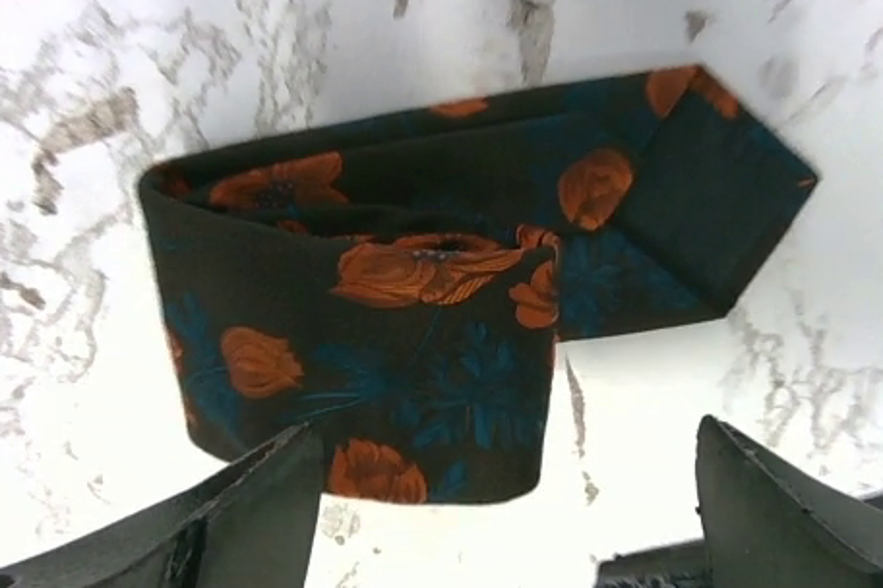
From where the picture was taken, the fabric at 374,281 is about 0.16 m away.
The camera is separated from the orange flower at 593,184 by 0.22 m.
